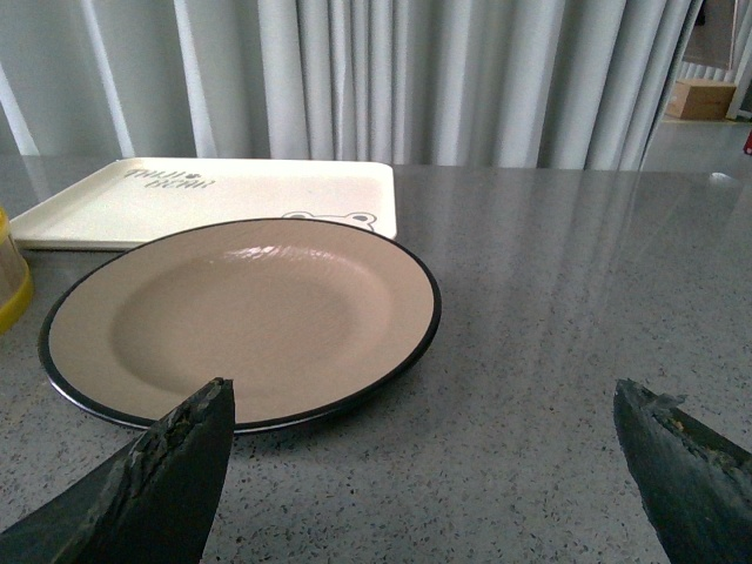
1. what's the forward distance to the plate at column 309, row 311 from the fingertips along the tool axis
around 0.199 metres
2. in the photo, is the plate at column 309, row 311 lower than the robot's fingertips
no
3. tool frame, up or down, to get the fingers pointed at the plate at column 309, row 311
down
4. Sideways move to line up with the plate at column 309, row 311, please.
0.055 metres left
